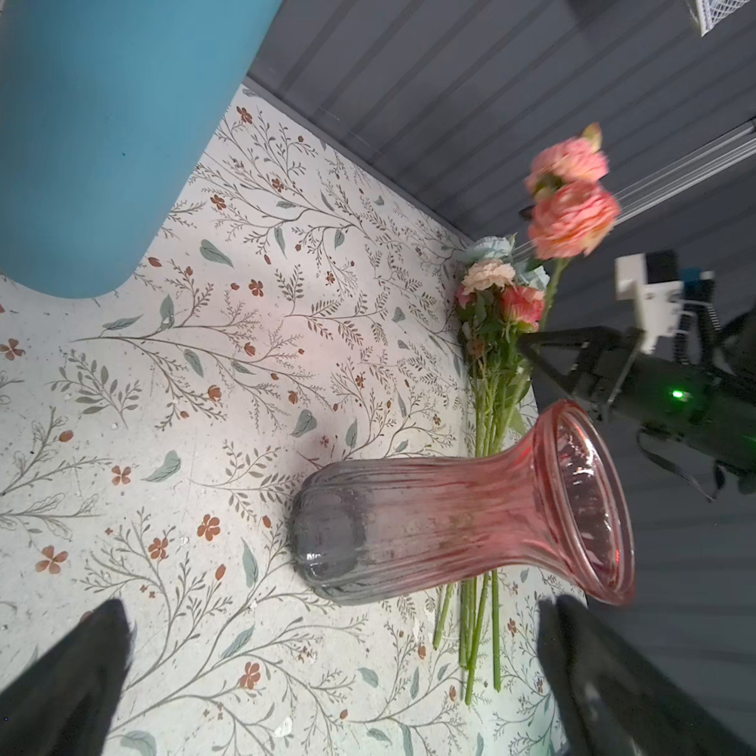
Question: Which way would a fan aimed from the blue vase at (111, 80) at the pink vase at (401, 526) push the air, left or right as seen by the camera?
Answer: right

Question: To approach the pink rose at (578, 213) from the side facing the pink vase at (401, 526), do I come in from the left or right, in the camera view?
Answer: left

Question: With view-space z negative in front of the camera, would the blue vase at (111, 80) or the pink rose at (578, 213) have a z of greater magnitude? Answer the blue vase at (111, 80) or the pink rose at (578, 213).
Answer: the pink rose

Question: After a horizontal flip of the image, would the pink rose at (578, 213) sit on the right side of the blue vase at (111, 80)?
Answer: no

Question: When rendering a z-buffer whose values increase with distance from the camera, which has the larger value, the pink rose at (578, 213) or the pink vase at (401, 526)?
Answer: the pink rose

